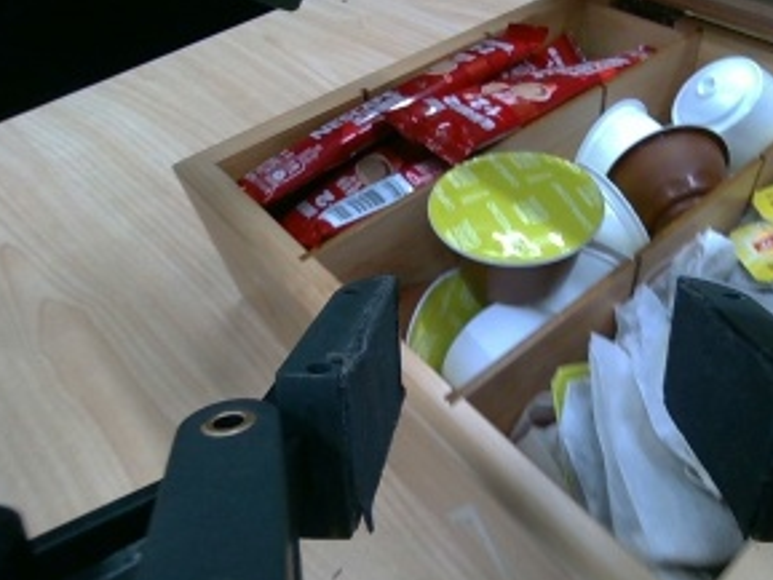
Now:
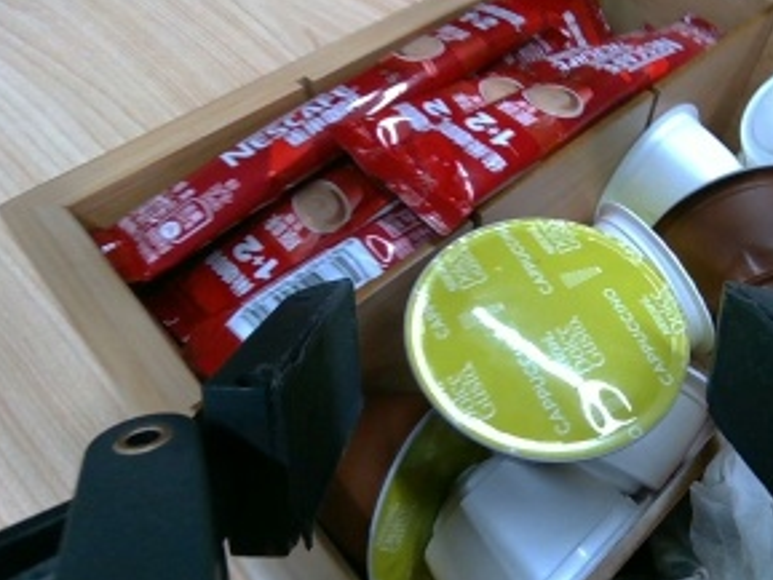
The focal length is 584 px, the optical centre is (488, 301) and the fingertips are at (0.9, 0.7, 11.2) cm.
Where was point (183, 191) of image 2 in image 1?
[286, 154]
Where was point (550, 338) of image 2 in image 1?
[516, 206]
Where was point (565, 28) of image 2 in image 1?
[550, 58]
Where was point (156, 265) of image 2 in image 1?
[272, 194]
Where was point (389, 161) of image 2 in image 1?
[419, 127]
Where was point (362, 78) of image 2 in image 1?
[402, 86]
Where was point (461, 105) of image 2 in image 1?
[468, 98]
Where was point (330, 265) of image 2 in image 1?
[382, 187]
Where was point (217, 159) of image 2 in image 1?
[308, 135]
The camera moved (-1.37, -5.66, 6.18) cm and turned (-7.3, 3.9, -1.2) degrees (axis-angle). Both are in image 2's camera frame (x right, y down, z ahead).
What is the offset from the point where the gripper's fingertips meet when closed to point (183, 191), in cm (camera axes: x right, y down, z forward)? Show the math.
In image 1: (286, 154)
Lens distortion: small
Without the rotation = (286, 154) rotated by (7.3, -3.9, 1.2) degrees = (235, 61)
Parallax in y = 61 − 191 = -130 px
Pixels from centre = 61 − 301 = -240 px
Depth = (focal length × move down − pixels from centre × move ahead) / parallax = (584 × (-5.66) − (-240) × 6.18) / (-130) = (-3305.44 − (-1483.2)) / (-130) = -1822.24 / (-130) = 14.0 cm
Right of the camera = (x − centre x) × depth / focal length = (183 − 488) × 14.0 / 584 = -7.3 cm
Down from the camera = (y − centre y) × depth / focal length = (191 − 301) × 14.0 / 584 = -2.6 cm
Offset = (right, down, depth) − fingertips = (-7.3, -2.6, 14.0) − (0.9, 0.7, 11.2) = (-8.2, -3.3, 2.8) cm
Between the fingers? no
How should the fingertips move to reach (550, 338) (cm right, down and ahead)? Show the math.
In image 1: (516, 206)
Lens distortion: small
Without the rotation = (516, 206) rotated by (7.3, -3.9, 1.2) degrees = (479, 128)
Parallax in y = 128 − 338 = -210 px
Pixels from centre = 128 − 301 = -173 px
Depth = (focal length × move down − pixels from centre × move ahead) / parallax = (584 × (-5.66) − (-173) × 6.18) / (-210) = (-3305.44 − (-1069.14)) / (-210) = -2236.3 / (-210) = 10.6 cm
Right of the camera = (x − centre x) × depth / focal length = (550 − 488) × 10.6 / 584 = 1.1 cm
Down from the camera = (y − centre y) × depth / focal length = (338 − 301) × 10.6 / 584 = 0.7 cm
Offset = (right, down, depth) − fingertips = (1.1, 0.7, 10.6) − (0.9, 0.7, 11.2) = (0.2, 0.0, -0.6) cm
Between the fingers? yes
